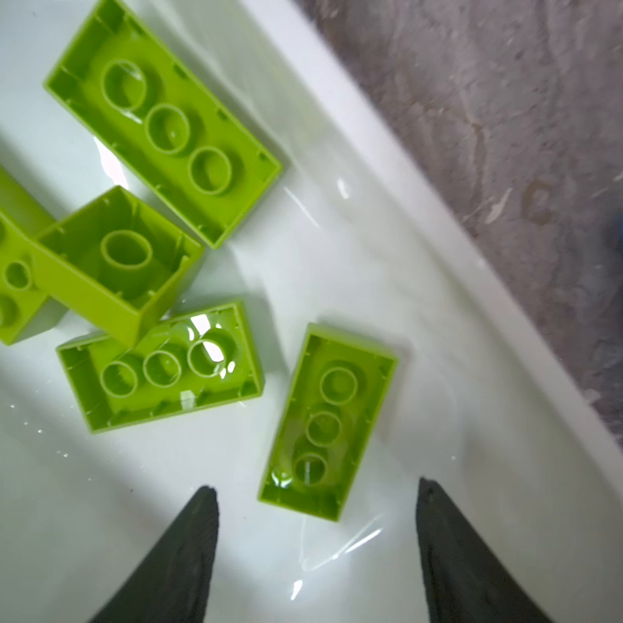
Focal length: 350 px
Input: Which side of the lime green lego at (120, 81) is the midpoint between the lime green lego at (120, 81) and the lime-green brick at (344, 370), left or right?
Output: Right.
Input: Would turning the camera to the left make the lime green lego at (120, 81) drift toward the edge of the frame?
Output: No.
